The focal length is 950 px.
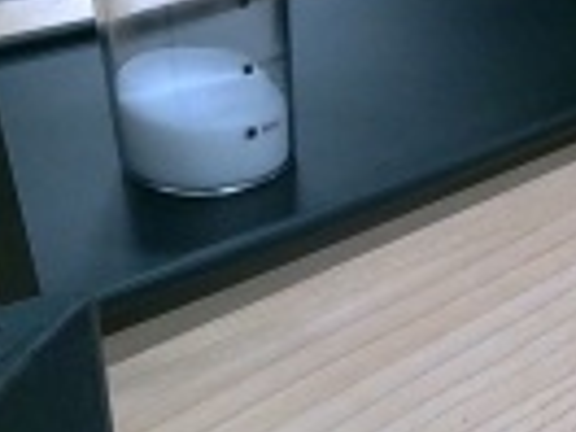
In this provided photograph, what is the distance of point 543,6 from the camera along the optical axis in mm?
513

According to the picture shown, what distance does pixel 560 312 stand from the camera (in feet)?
0.934

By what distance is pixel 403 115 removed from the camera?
1.277ft

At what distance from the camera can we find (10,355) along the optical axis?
0.265ft

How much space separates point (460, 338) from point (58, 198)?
0.151 m

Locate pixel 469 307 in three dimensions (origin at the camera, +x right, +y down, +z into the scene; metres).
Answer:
(0.056, 0.028, 0.289)

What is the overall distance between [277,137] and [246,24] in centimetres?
4.4

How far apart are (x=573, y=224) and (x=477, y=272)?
0.049 m

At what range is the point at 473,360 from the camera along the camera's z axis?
0.268 m

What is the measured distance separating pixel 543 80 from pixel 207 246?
7.49 inches

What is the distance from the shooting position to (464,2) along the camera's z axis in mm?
519

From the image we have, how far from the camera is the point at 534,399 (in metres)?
0.251

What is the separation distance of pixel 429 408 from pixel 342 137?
0.149m

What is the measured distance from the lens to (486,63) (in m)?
0.440

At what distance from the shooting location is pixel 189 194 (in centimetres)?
33.9

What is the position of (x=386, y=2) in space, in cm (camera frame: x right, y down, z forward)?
(5.5, -11.6, 52.0)

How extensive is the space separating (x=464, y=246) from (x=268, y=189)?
2.82 inches

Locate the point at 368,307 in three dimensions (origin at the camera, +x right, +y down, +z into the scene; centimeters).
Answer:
(2.6, 2.8, 29.2)
